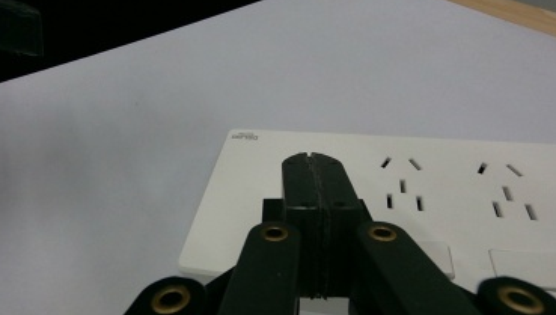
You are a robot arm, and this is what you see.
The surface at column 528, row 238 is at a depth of 12.5 centimetres.
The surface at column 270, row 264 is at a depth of 6.2 centimetres.
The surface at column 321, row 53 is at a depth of 28.5 centimetres.
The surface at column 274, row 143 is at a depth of 17.6 centimetres.
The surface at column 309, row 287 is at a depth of 8.2 centimetres.
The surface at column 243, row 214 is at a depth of 14.6 centimetres.
